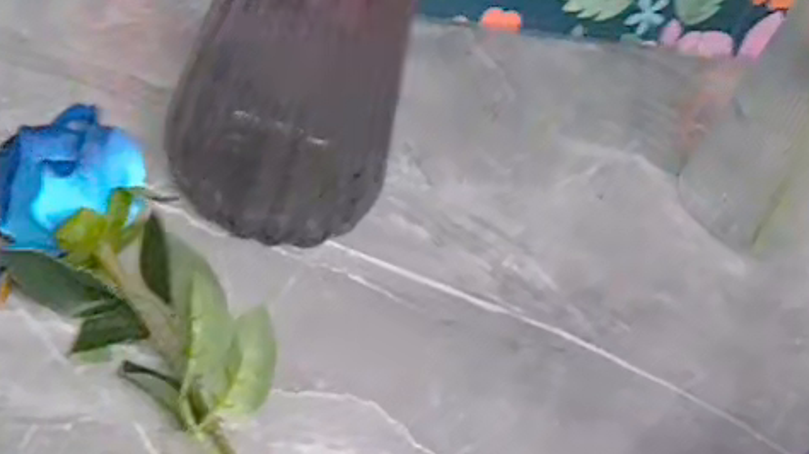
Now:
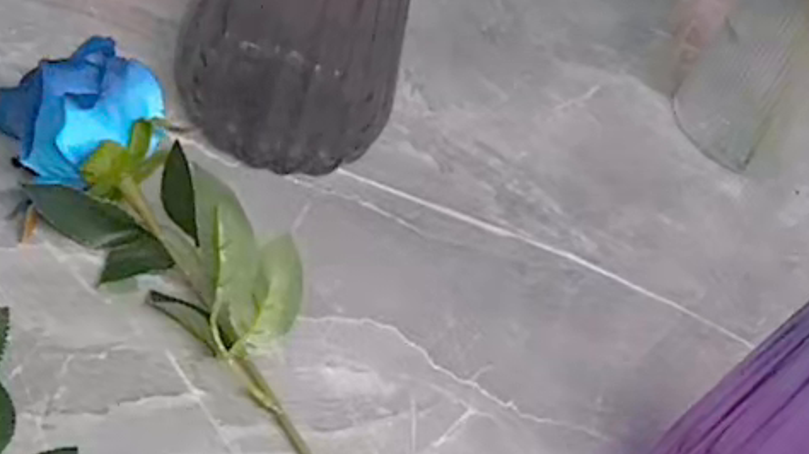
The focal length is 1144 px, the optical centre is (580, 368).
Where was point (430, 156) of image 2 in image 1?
[425, 229]
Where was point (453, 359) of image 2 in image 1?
[434, 437]
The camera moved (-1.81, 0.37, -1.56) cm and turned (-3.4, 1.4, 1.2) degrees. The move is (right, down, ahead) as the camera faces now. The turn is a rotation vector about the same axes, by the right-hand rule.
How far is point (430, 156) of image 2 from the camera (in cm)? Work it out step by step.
Match in image 1: (425, 229)
Lens distortion: small, but non-square pixels can throw off triangulation
Estimated depth ≈ 60.2 cm
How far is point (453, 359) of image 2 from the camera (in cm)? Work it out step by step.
Match in image 1: (434, 437)
Lens distortion: small
With the camera's turn undone = (434, 437) rotated by (3.4, -1.4, -1.2) degrees = (407, 372)
Parallax in x = 407 - 453 = -46 px
Pixels from centre = 407 - 580 = -173 px
Depth = (focal length · move right - pixels from centre · move ahead) / parallax = (1144 · (-1.81) - (-173) · (-1.56)) / (-46) = (-2070.64 - 269.88) / (-46) = -2340.52 / (-46) = 50.9 cm
